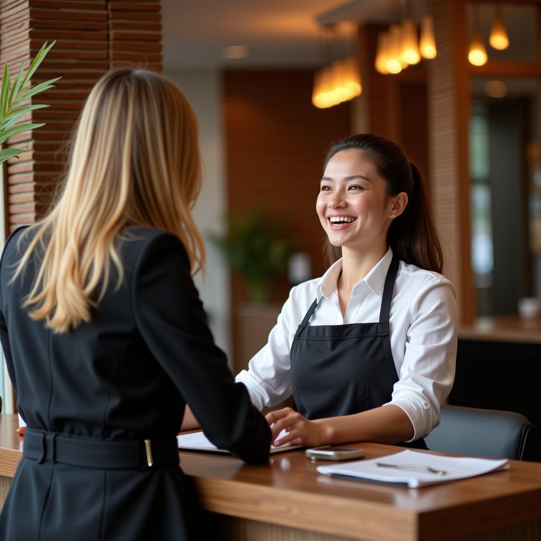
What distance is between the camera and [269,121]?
1115 cm

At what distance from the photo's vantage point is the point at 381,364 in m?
2.37

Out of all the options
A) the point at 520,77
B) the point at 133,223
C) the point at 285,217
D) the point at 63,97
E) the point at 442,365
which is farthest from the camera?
the point at 285,217

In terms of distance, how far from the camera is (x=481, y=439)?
2.47 meters

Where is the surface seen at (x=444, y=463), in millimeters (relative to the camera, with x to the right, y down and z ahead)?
(350, 387, 1773)

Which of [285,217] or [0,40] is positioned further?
[285,217]

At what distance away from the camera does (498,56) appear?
34.4 feet

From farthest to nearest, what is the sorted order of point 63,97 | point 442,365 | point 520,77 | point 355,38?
point 355,38 > point 520,77 > point 63,97 > point 442,365

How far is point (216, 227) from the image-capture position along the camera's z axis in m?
11.0

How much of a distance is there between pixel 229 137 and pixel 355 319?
28.7ft

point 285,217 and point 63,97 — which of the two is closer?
point 63,97

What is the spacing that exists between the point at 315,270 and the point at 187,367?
9.69 metres

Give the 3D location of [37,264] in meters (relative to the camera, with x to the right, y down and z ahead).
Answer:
(-0.45, -0.01, 1.69)

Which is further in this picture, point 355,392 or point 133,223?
point 355,392

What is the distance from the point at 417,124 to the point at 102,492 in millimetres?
10076

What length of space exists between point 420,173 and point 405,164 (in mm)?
115

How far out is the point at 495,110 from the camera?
42.5 feet

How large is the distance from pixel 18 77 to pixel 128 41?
2.91 ft

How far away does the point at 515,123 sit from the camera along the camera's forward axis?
1277 centimetres

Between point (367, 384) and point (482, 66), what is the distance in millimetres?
5004

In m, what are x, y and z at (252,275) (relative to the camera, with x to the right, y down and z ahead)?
(-0.22, 0.06, 10.56)

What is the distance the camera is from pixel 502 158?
42.4ft

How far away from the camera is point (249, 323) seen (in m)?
10.4
